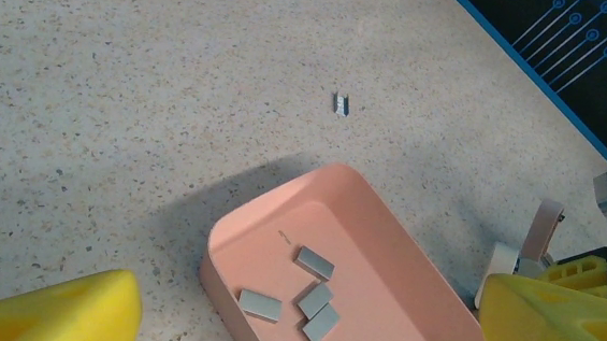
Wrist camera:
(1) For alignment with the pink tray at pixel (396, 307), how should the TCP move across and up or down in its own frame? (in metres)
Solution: Shift 0.063 metres right and 0.167 metres down.
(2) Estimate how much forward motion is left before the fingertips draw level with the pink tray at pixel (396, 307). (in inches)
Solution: Still 5.7 inches.
